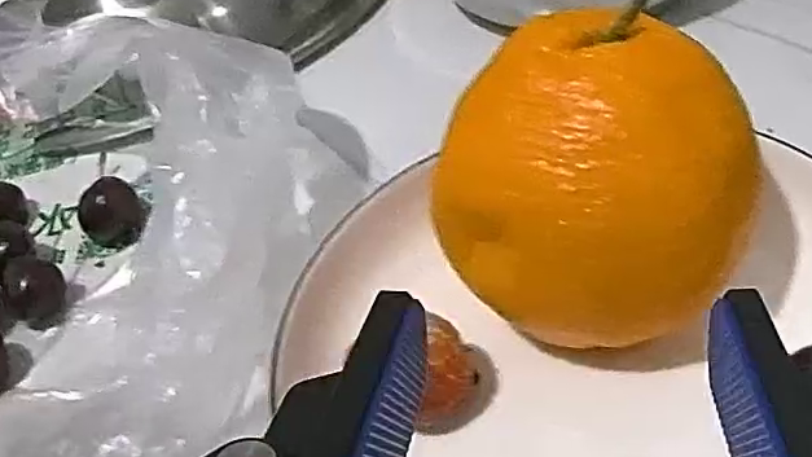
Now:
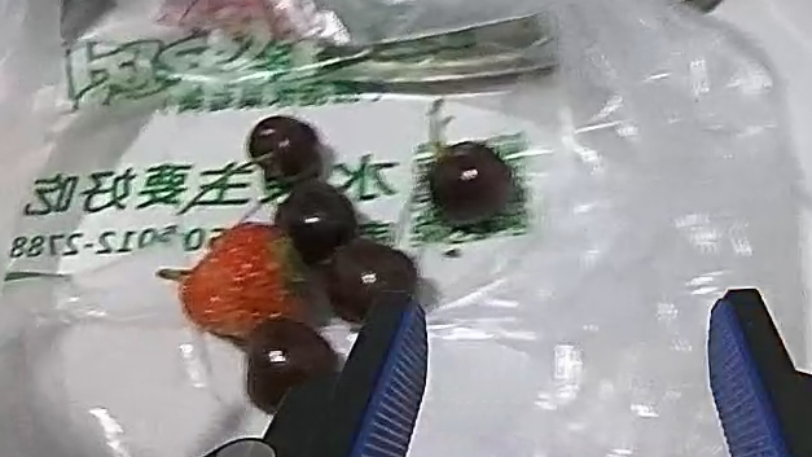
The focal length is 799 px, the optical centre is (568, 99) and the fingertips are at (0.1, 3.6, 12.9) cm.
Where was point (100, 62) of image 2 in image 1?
out of view
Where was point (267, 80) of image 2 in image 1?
out of view
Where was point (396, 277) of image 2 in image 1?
[47, 283]
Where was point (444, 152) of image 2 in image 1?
[91, 187]
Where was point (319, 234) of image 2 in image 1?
[1, 259]
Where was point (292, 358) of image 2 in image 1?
out of view
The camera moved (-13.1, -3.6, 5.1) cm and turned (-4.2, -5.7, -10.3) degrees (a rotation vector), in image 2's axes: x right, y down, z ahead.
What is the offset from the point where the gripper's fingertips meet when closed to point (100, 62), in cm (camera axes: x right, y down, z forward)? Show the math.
Same point in image 1: out of view, so can't triangulate
Depth by eye ≈ 29.2 cm
Right of the camera ≈ -19.5 cm
Down from the camera ≈ -1.5 cm
From the fingertips = (right, down, depth) - fingertips = (-19.5, -1.5, 29.2) - (0.1, 3.6, 12.9) = (-19.6, -5.1, 16.3) cm
Is that point where the fingertips would close? no
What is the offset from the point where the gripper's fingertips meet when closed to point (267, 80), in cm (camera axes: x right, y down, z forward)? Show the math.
Same point in image 1: out of view, so can't triangulate
Depth by eye ≈ 30.3 cm
Right of the camera ≈ -12.0 cm
Down from the camera ≈ -0.8 cm
From the fingertips = (right, down, depth) - fingertips = (-12.0, -0.8, 30.3) - (0.1, 3.6, 12.9) = (-12.1, -4.4, 17.4) cm
Is that point where the fingertips would close? no
